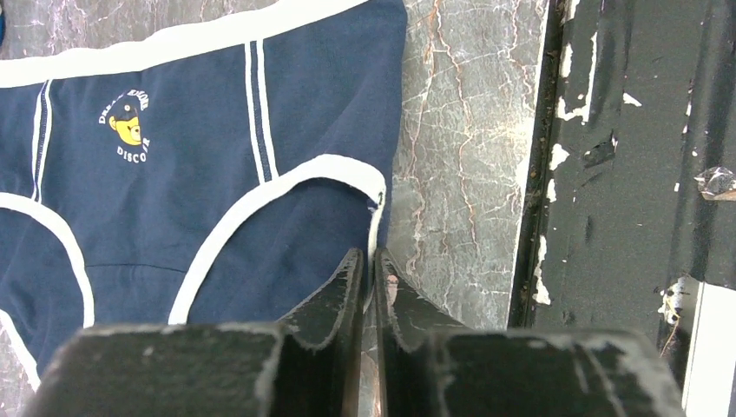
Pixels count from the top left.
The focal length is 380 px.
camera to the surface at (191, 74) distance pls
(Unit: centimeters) 18.3 centimeters.
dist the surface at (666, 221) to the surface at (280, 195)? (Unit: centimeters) 14.4 centimeters.
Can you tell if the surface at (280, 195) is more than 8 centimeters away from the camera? Yes.
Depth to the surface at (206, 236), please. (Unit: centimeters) 18.0 centimeters.
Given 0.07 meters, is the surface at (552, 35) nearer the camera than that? No.
